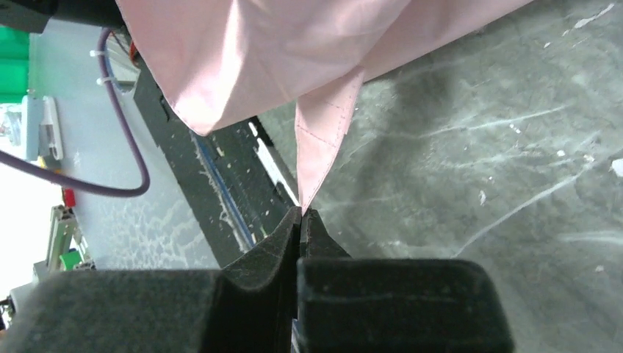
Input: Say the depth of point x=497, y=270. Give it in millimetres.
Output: approx. 139 mm
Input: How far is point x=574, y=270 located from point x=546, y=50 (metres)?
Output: approx. 0.084 m
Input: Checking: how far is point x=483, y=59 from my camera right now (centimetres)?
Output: approx. 12.9 cm
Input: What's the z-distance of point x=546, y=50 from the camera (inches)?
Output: approx. 4.5 in
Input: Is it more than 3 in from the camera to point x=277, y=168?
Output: yes
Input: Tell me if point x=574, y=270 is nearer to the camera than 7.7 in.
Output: yes
